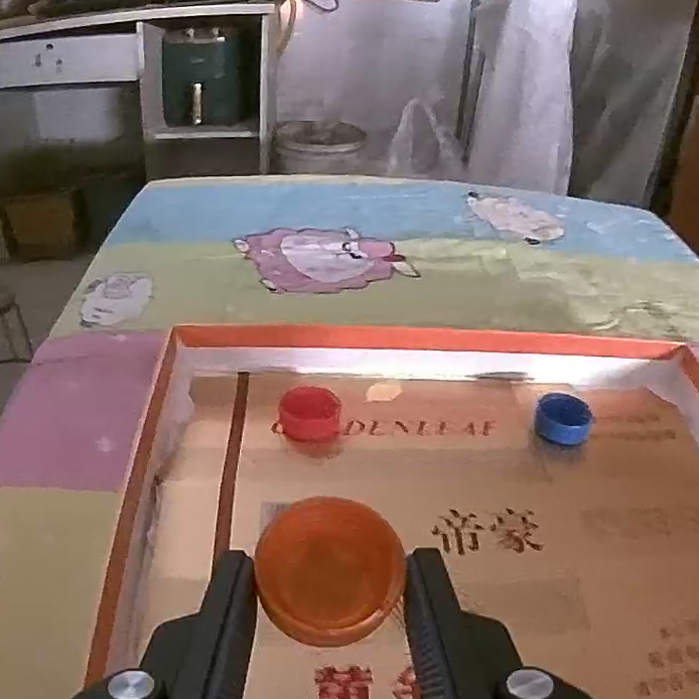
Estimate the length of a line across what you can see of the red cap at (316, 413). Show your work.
Actual size: about 3.0 cm
Edge pixels: (278, 412), (339, 415)
Apparent size = sqrt((339 - 278)^2 + (415 - 412)^2) = 61 px
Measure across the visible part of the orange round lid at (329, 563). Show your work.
Actual size: about 3.0 cm
Edge pixels: (329, 497), (329, 647)
Apparent size = 647 - 497 = 150 px
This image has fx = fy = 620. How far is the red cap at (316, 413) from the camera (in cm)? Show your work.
Depth = focal length * actual size / apparent size = 620 * 3.0 / 61 = 30.5 cm
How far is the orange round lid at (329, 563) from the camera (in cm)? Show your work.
Depth = focal length * actual size / apparent size = 620 * 3.0 / 150 = 12.4 cm
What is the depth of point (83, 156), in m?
1.71
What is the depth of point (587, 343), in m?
0.33
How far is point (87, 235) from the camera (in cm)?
175.6
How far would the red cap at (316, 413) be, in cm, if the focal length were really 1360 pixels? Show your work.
Depth = focal length * actual size / apparent size = 1360 * 3.0 / 61 = 66.9 cm
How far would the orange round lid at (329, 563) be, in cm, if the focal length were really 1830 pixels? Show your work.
Depth = focal length * actual size / apparent size = 1830 * 3.0 / 150 = 36.6 cm
